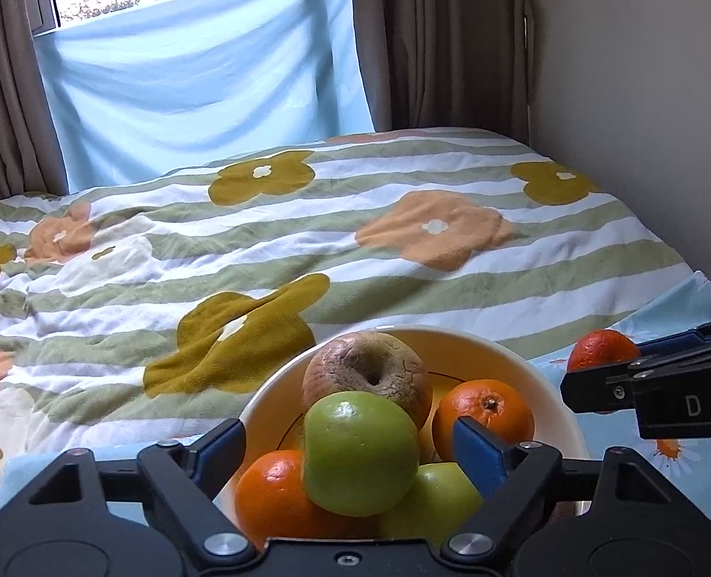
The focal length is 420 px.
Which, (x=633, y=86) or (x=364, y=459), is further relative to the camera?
(x=633, y=86)

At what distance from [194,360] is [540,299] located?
519mm

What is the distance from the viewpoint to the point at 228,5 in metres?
1.08

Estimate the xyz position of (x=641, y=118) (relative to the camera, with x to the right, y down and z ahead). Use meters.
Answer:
(0.695, -0.437, 0.774)

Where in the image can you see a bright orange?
[482, 409]

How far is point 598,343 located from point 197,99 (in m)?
1.42

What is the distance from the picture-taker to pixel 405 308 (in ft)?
1.97

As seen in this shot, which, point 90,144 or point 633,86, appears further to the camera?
point 90,144

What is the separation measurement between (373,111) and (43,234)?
43.67 inches

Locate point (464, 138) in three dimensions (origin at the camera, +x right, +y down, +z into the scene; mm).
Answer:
(317, -443, 1130)

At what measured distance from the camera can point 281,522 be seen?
158 millimetres

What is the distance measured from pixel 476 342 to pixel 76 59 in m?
1.52

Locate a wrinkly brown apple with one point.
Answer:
[368,370]

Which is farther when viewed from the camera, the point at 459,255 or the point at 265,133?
the point at 265,133

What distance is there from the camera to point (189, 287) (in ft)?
2.29

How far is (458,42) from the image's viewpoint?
1140 millimetres

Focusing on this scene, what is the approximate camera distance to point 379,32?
1.12 metres

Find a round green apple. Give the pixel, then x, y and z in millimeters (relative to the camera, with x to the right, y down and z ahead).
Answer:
[359, 454], at (1, 61, 144)

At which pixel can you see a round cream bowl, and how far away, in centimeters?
(472,348), 25.6 centimeters

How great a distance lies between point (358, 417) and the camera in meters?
0.15

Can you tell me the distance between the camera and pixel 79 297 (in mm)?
702
